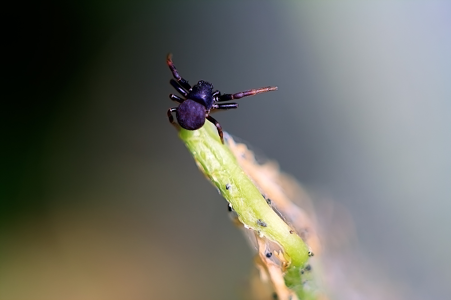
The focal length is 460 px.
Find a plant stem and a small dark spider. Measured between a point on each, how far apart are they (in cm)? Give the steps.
Plant stem: at (245, 199), depth ~ 3.6 cm
Small dark spider: at (201, 101), depth ~ 4.4 cm
Offset across the image ~ 0.9 cm
Depth offset = 4.4 - 3.6 = 0.8 cm
Total distance = sqrt(offset across the image**2 + depth offset**2) = sqrt(0.9**2 + 0.8**2) = 1.2 cm
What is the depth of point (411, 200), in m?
0.061
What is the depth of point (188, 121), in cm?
3.9
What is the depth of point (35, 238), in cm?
6.0
